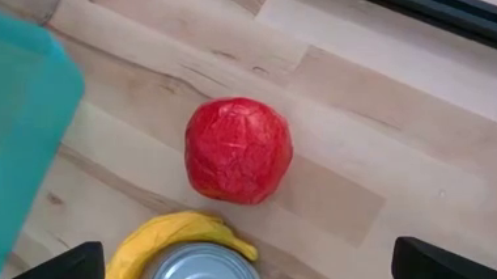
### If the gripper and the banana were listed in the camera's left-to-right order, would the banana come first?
yes

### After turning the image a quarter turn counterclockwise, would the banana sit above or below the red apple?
below

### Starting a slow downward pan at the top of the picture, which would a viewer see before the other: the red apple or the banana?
the red apple

